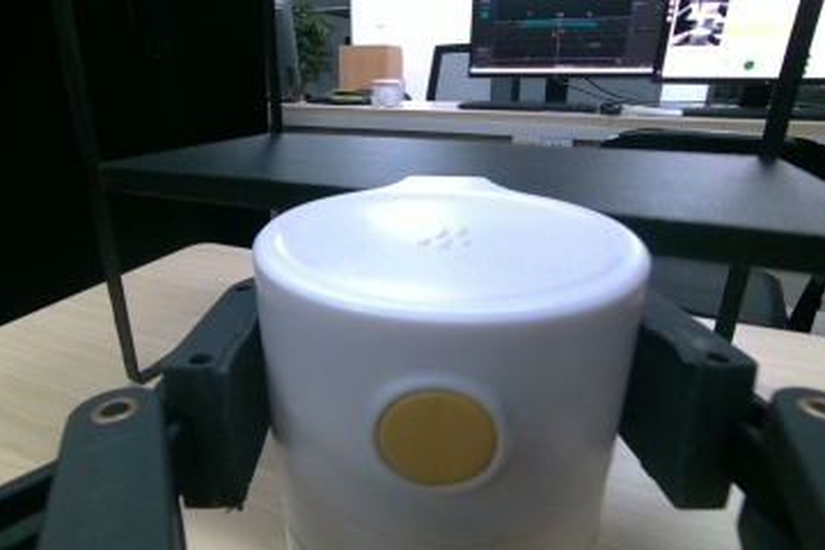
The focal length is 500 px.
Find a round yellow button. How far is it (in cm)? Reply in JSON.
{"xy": [436, 438], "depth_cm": 6.4}
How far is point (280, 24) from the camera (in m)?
1.939
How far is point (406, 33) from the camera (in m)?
3.998
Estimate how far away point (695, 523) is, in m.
0.259
